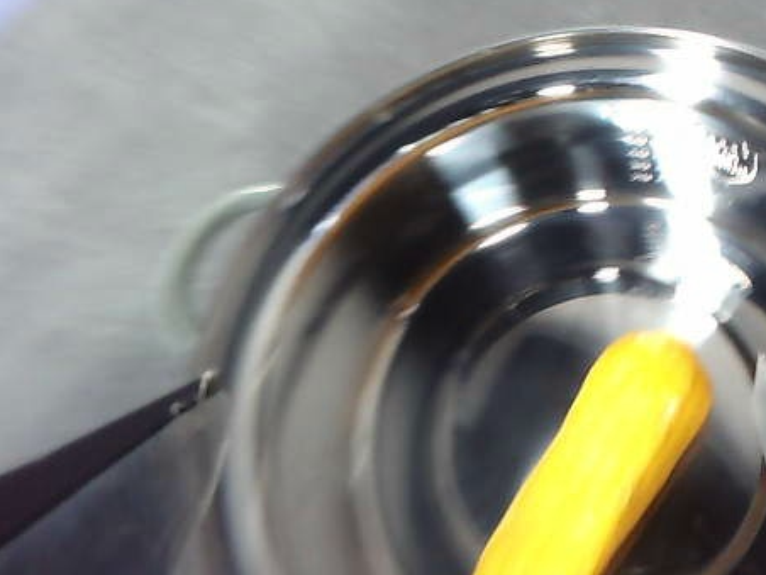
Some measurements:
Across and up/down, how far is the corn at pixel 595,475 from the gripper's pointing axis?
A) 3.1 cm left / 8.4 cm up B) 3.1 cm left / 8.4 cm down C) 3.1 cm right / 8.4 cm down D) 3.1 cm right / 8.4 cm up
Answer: C
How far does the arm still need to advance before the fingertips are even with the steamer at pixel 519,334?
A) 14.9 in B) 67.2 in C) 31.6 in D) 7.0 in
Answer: D
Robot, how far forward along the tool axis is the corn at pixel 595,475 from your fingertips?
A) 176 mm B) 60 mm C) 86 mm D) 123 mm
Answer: C
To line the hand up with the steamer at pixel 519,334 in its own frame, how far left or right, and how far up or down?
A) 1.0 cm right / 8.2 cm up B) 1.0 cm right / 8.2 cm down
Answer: B
